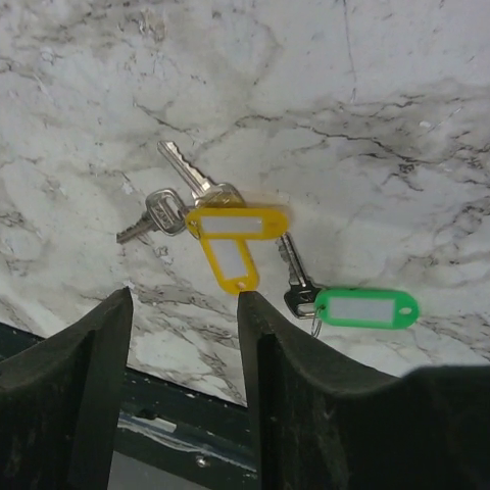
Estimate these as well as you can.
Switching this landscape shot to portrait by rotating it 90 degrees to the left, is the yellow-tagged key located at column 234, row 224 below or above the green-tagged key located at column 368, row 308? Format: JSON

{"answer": "below"}

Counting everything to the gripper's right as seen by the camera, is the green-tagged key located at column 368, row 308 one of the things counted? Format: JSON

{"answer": "yes"}

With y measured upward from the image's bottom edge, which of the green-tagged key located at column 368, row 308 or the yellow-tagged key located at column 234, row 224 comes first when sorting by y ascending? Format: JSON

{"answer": "the green-tagged key"}

